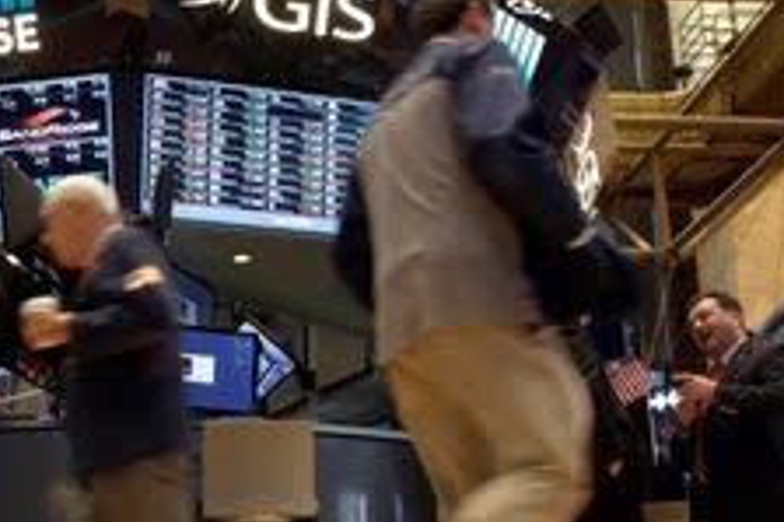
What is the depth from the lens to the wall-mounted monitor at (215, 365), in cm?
620.7
